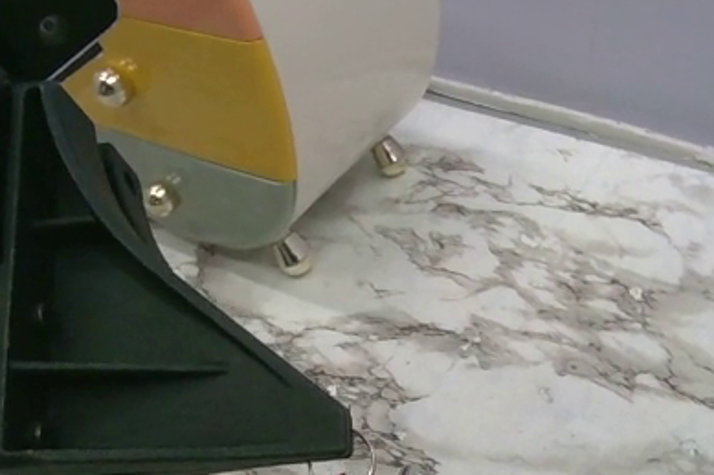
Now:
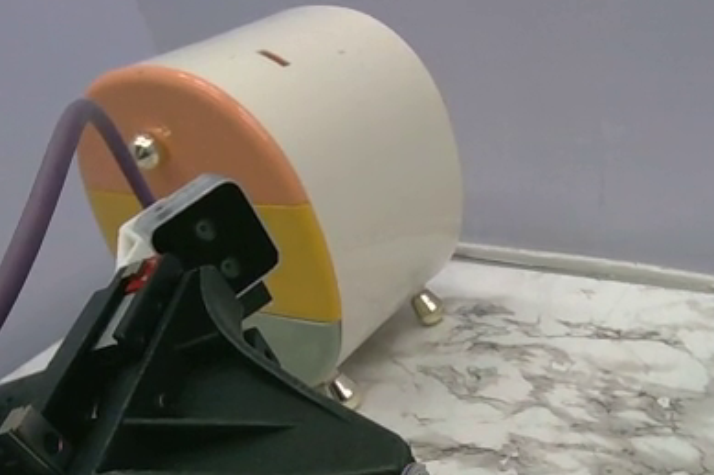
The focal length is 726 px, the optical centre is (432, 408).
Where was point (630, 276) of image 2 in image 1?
[612, 137]
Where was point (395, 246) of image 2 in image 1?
[360, 92]
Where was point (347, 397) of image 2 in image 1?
[298, 259]
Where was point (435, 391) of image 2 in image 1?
[394, 258]
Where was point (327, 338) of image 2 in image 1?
[279, 199]
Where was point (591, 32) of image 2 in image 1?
out of view
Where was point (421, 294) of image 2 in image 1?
[383, 141]
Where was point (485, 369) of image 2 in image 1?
[449, 236]
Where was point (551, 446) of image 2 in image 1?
[515, 334]
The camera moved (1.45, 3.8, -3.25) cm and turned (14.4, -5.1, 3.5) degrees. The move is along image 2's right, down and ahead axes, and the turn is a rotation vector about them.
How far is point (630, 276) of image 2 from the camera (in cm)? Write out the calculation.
In image 1: (612, 137)
Lens distortion: small
Without the rotation = (612, 137) rotated by (-14.4, 5.1, -3.5) degrees = (658, 315)
Shift in y = 315 − 276 = 39 px
Pixels from centre = 315 − 408 = -93 px
Depth = (focal length × move down − pixels from centre × move ahead) / shift = (726 × 3.8 − (-93) × (-3.25)) / 39 = (2758.8 − 302.25) / 39 = 2456.55 / 39 = 63.0 cm
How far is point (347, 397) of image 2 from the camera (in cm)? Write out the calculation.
In image 1: (298, 259)
Lens distortion: small
Without the rotation = (298, 259) rotated by (-14.4, 5.1, -3.5) degrees = (363, 450)
Shift in y = 450 − 397 = 53 px
Pixels from centre = 450 − 408 = 42 px
Depth = (focal length × move down − pixels from centre × move ahead) / shift = (726 × 3.8 − 42 × (-3.25)) / 53 = (2758.8 − (-136.5)) / 53 = 2895.3 / 53 = 54.6 cm
